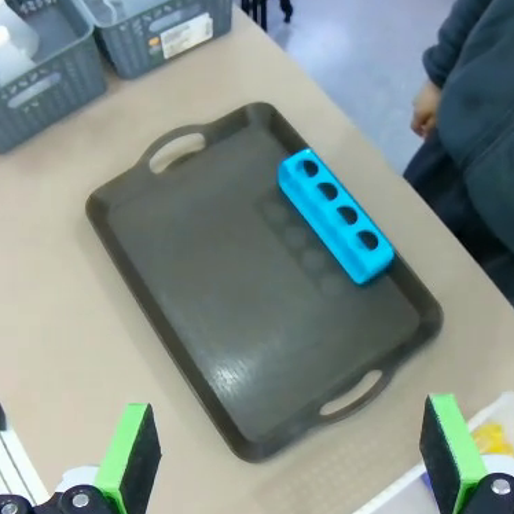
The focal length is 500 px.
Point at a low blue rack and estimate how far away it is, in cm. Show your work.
Pixel: (314, 190)
Opposite edges: (289, 158), (381, 273)
Size in pixels = √((381 − 289)² + (273 − 158)²) = 147 px
Physical size ≈ 17.3 cm
Distance from the camera = focal length × physical size / size in pixels = 500 × 17.3 / 147 = 58.8 cm
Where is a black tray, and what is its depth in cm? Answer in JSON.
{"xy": [256, 311], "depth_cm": 57.9}
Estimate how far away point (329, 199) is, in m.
0.596
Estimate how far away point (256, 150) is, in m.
0.656
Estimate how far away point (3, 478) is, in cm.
62.0
